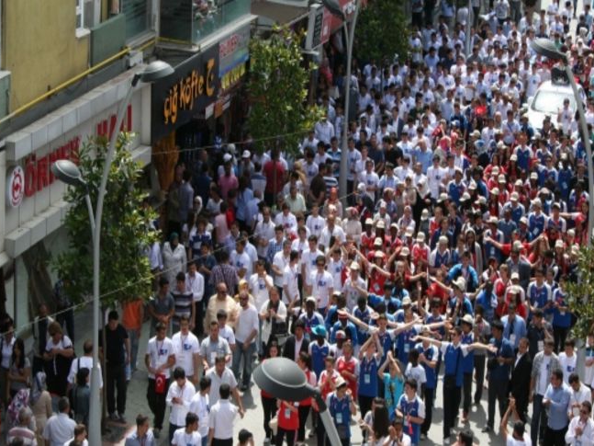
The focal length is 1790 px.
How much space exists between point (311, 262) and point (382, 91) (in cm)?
1460

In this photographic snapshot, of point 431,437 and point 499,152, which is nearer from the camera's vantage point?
point 431,437

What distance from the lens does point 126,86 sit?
28.4 meters

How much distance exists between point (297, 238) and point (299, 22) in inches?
435

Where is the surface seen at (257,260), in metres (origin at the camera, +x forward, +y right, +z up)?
(27.61, -0.61, -0.58)

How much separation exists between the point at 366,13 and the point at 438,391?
1810cm

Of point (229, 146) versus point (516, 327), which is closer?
point (516, 327)

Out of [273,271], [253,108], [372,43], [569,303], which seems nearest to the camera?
[569,303]

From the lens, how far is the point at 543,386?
24.0 metres

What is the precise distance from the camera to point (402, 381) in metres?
23.5

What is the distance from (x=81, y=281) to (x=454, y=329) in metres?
5.17

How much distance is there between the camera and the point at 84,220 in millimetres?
23934

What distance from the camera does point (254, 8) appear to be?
121ft

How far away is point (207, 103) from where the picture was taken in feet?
107

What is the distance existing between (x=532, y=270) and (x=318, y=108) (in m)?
7.21

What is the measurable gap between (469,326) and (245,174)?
8.16 m

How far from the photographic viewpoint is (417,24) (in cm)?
5149

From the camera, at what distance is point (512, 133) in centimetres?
3707

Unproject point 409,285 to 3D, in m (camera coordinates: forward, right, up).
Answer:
(27.66, 1.73, -0.96)

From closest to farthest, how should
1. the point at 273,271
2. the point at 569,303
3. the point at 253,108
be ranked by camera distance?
the point at 569,303 → the point at 273,271 → the point at 253,108

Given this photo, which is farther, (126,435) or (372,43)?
(372,43)

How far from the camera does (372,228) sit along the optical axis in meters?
29.5

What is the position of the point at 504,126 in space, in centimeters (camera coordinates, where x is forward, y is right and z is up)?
(3717, 430, 200)
